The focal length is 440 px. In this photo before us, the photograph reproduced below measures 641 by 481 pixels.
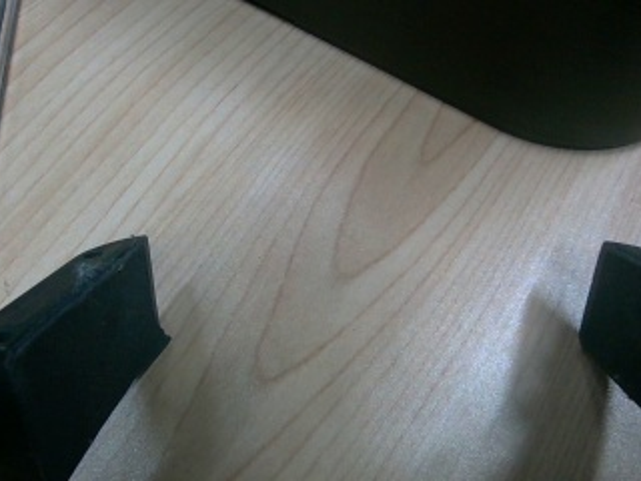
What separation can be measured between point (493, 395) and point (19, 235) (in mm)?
116

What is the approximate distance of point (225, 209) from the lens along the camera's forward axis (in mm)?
108

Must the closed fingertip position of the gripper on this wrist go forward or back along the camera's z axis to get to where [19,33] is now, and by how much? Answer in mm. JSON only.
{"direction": "forward", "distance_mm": 22}

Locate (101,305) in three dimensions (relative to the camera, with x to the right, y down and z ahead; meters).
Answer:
(-0.034, 0.010, 0.068)

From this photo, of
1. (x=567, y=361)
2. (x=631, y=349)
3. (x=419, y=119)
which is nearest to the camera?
(x=631, y=349)

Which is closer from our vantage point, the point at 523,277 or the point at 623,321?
the point at 623,321

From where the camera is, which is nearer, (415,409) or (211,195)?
(415,409)

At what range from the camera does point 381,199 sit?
109mm

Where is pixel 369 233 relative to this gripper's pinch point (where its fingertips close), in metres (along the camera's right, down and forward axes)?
(0.000, -0.009, -0.008)

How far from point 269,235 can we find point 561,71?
75 millimetres

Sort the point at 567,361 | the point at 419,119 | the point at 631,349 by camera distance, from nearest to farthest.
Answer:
the point at 631,349
the point at 567,361
the point at 419,119

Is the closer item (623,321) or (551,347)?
(623,321)

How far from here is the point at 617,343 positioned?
0.243 feet

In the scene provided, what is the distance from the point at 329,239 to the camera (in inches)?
4.13

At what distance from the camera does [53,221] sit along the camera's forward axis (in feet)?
0.353

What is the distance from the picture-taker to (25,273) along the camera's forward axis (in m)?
0.102

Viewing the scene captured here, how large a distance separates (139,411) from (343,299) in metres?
0.048

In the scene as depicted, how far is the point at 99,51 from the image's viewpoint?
132 millimetres

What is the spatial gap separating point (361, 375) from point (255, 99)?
0.263 ft

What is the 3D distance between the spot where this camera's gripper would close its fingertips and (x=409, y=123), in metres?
0.042

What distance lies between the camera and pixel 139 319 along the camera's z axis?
0.256 ft

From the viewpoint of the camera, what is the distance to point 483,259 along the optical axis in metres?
0.102

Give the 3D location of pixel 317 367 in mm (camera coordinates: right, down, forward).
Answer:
(-1, 27, 92)

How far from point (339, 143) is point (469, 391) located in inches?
2.70

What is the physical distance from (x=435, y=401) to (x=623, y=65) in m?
0.080

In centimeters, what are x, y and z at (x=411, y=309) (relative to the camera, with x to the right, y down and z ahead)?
(2.1, 1.6, 9.7)

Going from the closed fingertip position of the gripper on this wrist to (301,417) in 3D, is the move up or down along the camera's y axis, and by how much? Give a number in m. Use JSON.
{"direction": "down", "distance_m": 0.028}
